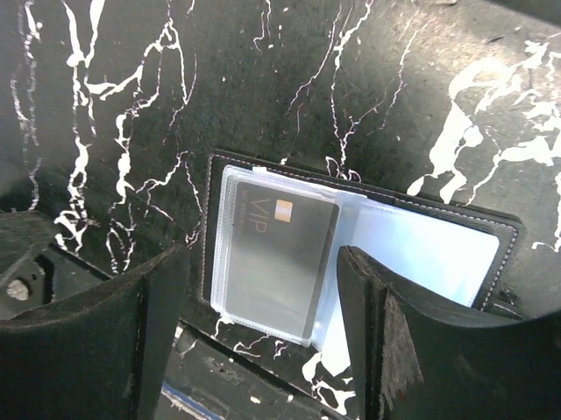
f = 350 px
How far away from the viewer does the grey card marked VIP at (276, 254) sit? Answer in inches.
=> 7.6
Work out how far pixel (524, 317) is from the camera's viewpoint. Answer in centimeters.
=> 16.7
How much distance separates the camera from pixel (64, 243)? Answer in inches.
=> 10.1
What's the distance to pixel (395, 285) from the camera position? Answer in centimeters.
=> 9.6
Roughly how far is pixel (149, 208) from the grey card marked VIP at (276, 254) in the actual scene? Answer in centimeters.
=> 8.9
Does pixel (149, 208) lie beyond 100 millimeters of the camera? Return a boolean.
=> true
